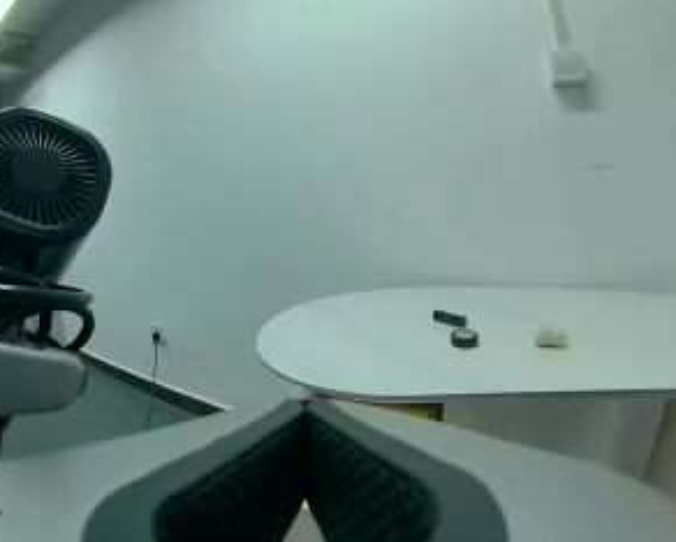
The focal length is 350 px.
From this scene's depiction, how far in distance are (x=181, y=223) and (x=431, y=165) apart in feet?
3.48

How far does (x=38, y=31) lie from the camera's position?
1.80 metres

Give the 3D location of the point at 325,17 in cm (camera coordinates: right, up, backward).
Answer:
(-2.8, 84.4, -99.4)

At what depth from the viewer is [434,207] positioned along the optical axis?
98.5 centimetres

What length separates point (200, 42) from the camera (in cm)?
122.5

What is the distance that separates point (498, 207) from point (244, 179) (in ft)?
2.86

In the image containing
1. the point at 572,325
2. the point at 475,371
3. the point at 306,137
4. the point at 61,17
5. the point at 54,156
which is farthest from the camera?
the point at 61,17

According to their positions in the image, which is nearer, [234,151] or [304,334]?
[304,334]

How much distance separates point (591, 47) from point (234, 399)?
177.0 centimetres

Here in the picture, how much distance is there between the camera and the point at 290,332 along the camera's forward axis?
720 mm

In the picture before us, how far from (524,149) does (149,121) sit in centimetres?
155.9

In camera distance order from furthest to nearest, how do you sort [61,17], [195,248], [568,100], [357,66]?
[61,17] > [195,248] > [357,66] > [568,100]

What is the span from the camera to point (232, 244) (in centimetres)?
131.9

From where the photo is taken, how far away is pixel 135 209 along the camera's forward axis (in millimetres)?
1560

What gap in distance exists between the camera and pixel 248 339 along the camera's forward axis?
1372 millimetres

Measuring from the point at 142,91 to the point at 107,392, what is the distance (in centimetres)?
169.5

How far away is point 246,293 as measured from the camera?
1.33 meters

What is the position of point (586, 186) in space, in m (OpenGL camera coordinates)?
(0.654, 0.201, -0.810)

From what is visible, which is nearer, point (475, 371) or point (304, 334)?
point (475, 371)

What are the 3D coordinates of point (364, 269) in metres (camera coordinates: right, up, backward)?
(0.084, 0.003, -1.109)

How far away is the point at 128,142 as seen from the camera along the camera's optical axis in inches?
59.59

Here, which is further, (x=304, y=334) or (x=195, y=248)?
(x=195, y=248)

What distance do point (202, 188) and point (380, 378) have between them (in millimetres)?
1140
